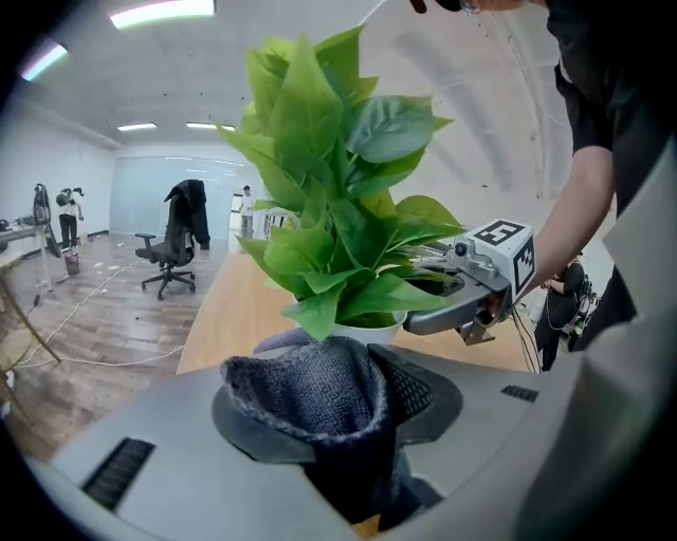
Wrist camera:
- the spot at pixel column 475, row 212 observed depth: 4.2 m
- the spot at pixel column 475, row 212 to the spot at pixel column 241, row 157 dist: 7.6 m
- range the spot at pixel column 443, row 319 to the spot at pixel column 430, row 161: 5.8 m
- lens-to-spot at pixel column 430, row 161 distance: 3.9 m
- point-to-point distance the spot at pixel column 449, row 160–the spot at pixel column 442, row 178: 1.2 m
- farther from viewpoint the spot at pixel column 442, row 178 vs the spot at pixel column 241, row 157: the spot at pixel column 442, row 178
- camera depth of the spot at pixel column 449, row 160: 3.5 m
- less depth (the spot at pixel column 479, row 255 vs the spot at pixel column 443, row 319): the spot at pixel column 443, row 319
